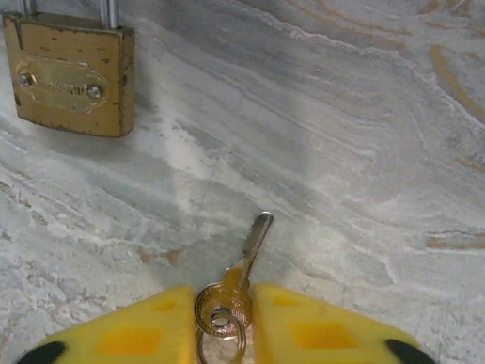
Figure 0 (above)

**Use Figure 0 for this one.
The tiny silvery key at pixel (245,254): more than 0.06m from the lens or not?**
yes

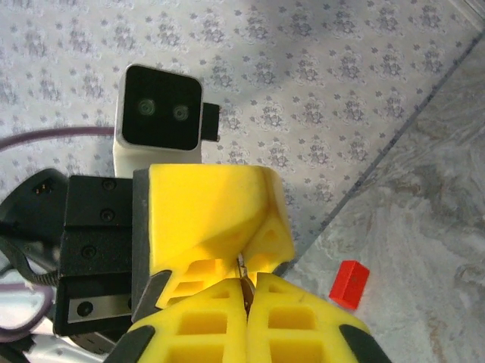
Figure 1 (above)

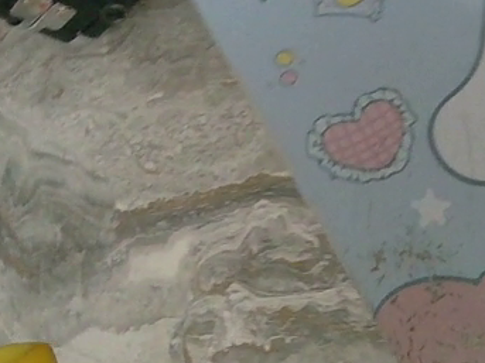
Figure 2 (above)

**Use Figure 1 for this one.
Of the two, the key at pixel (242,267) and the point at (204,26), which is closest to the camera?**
the key at pixel (242,267)

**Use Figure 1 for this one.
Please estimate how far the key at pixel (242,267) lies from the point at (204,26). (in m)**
0.594m

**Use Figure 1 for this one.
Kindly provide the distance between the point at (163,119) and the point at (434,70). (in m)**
0.660m

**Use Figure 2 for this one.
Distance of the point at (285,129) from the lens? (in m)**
0.104m

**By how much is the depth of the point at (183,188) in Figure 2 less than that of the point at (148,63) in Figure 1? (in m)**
0.367m

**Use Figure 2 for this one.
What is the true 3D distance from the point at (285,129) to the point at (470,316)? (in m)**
0.047m

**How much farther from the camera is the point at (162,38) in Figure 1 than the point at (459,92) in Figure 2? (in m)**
0.499m

